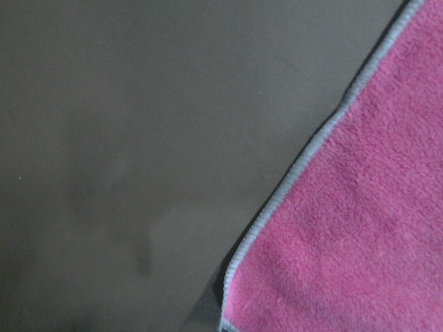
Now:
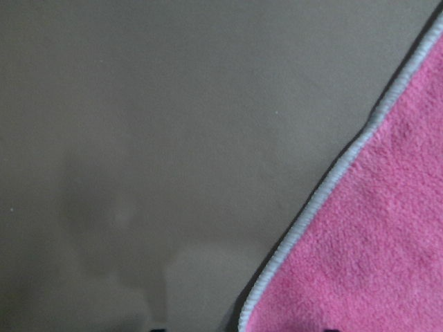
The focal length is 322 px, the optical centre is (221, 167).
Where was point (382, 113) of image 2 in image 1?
[354, 94]
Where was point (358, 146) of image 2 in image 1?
[332, 124]
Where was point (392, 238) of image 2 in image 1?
[360, 206]
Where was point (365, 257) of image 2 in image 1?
[336, 223]
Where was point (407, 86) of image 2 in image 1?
[376, 70]
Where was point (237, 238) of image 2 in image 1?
[224, 205]
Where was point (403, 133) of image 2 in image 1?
[372, 112]
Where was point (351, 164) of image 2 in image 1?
[325, 140]
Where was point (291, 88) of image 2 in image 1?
[274, 70]
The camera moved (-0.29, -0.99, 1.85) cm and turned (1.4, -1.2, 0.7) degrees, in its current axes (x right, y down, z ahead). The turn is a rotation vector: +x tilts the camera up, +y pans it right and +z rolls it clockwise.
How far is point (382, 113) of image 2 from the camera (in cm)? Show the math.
In image 1: (354, 94)
Lens distortion: small
Corrected for the turn = (354, 94) rotated by (-1.4, 1.2, -0.7) degrees = (360, 100)
Shift in x = 360 - 382 = -22 px
Pixels from centre = 360 - 221 = 139 px
Depth = (focal length * move right - pixels from centre * move ahead) / shift = (322 * (-0.29) - 139 * 1.85) / (-22) = (-93.38 - 257.15) / (-22) = -350.53 / (-22) = 15.9 cm
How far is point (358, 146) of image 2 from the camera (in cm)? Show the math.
In image 1: (332, 124)
Lens distortion: small
Corrected for the turn = (332, 124) rotated by (-1.4, 1.2, -0.7) degrees = (339, 130)
Shift in x = 339 - 358 = -19 px
Pixels from centre = 339 - 221 = 118 px
Depth = (focal length * move right - pixels from centre * move ahead) / shift = (322 * (-0.29) - 118 * 1.85) / (-19) = (-93.38 - 218.3) / (-19) = -311.68 / (-19) = 16.4 cm
